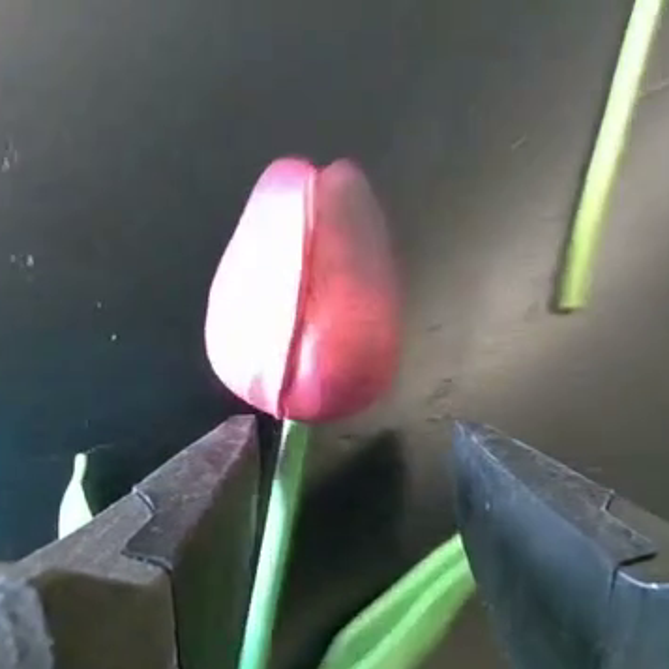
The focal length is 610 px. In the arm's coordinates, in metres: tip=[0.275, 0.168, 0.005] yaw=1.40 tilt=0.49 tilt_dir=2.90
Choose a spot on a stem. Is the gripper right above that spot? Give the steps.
Stem: at (270, 525)
Where the gripper would land: (354, 446)
Gap right in the image ≈ -0.017 m
Gap up in the image ≈ -0.014 m
Image right, in the arm's axes = (cos(yaw), sin(yaw)) = (cos(1.40), sin(1.40)) = (0.170, 0.985)
Image up, in the arm's axes = (-sin(yaw), cos(yaw)) = (-0.985, 0.170)
Move = gap right × image right + gap up × image up = -0.017 × (0.170, 0.985) + (-0.014) × (-0.985, 0.170) = (0.011, -0.019) m
New position = tip + move = (0.275, 0.168) + (0.011, -0.019) = (0.286, 0.149) m
Distance to move = √(0.011² + (-0.019)²) = 0.022 m
Lined up (within 0.02 m)? 0.022 ≥ 0.02, so no
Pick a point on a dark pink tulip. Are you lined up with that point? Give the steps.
Dark pink tulip: at (302, 291)
Where the gripper would land: (354, 446)
Gap right in the image ≈ -0.011 m
Gap up in the image ≈ 0.024 m
Image right, in the arm's axes = (cos(yaw), sin(yaw)) = (cos(1.40), sin(1.40)) = (0.170, 0.985)
Image up, in the arm's axes = (-sin(yaw), cos(yaw)) = (-0.985, 0.170)
Move = gap right × image right + gap up × image up = -0.011 × (0.170, 0.985) + 0.024 × (-0.985, 0.170) = (-0.026, -0.007) m
New position = tip + move = (0.275, 0.168) + (-0.026, -0.007) = (0.249, 0.161) m
Distance to move = √((-0.026)² + (-0.007)²) = 0.027 m
Lined up (within 0.02 m)? 0.027 ≥ 0.02, so no
